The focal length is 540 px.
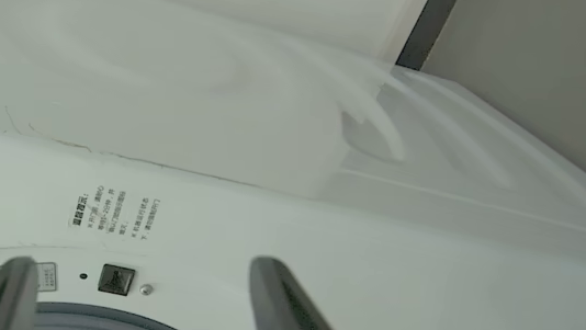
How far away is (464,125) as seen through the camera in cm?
66.2

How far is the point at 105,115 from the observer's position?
32.6 centimetres

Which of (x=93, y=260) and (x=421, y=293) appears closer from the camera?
(x=93, y=260)

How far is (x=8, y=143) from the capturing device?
0.263 meters

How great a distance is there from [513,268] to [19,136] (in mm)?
323

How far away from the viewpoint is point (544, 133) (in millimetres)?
732

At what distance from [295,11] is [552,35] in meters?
0.337

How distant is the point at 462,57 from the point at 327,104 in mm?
435

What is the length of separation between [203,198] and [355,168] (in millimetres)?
131

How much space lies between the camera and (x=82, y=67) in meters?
0.390

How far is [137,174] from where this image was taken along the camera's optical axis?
29.2cm

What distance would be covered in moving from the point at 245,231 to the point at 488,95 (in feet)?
1.948

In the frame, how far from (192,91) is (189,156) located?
12.8 cm

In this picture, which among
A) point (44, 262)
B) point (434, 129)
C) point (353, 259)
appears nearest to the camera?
point (44, 262)

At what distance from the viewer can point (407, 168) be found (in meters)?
0.445

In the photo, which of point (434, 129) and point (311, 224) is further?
point (434, 129)

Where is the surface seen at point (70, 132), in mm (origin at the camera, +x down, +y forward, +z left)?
(-21, 289, 122)

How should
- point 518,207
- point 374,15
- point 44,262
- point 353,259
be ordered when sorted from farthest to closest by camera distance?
1. point 374,15
2. point 518,207
3. point 353,259
4. point 44,262

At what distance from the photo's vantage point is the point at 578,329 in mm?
444

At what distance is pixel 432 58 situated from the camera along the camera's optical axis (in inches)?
38.34

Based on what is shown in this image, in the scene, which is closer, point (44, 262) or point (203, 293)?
point (44, 262)

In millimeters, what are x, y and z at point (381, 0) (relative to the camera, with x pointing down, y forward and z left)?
(-248, 930, -123)

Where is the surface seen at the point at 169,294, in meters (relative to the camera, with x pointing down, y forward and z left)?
(0.088, 0.361, 0.083)
